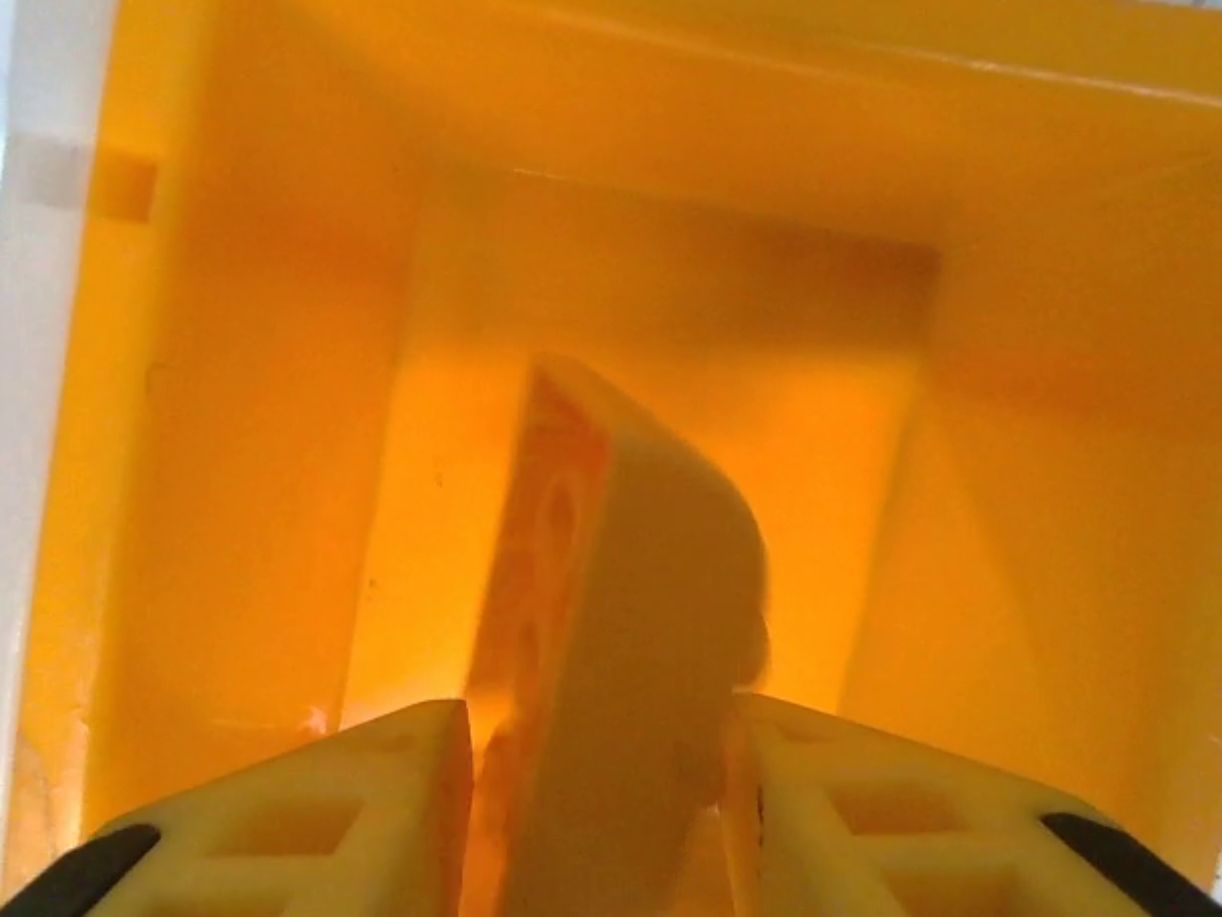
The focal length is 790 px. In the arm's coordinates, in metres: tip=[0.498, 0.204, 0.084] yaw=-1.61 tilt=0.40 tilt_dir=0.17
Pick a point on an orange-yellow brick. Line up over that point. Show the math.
Orange-yellow brick: at (620, 596)
Where the gripper would land: (594, 733)
Gap right in the picture ~ 0.004 m
Gap up in the picture ~ 0.024 m
Picture right, in the arm's axes = (cos(yaw), sin(yaw)) = (cos(-1.61), sin(-1.61)) = (-0.039, -0.999)
Picture up, in the arm's axes = (-sin(yaw), cos(yaw)) = (0.999, -0.039)
Move = gap right * picture right + gap up * picture up = 0.004 * (-0.039, -0.999) + 0.024 * (0.999, -0.039) = (0.024, -0.005) m
New position = tip + move = (0.498, 0.204) + (0.024, -0.005) = (0.522, 0.199) m
Distance to move = sqrt(0.024**2 + (-0.005)**2) = 0.025 m
Lined up already (within 0.02 m)? 0.025 >= 0.02, so no
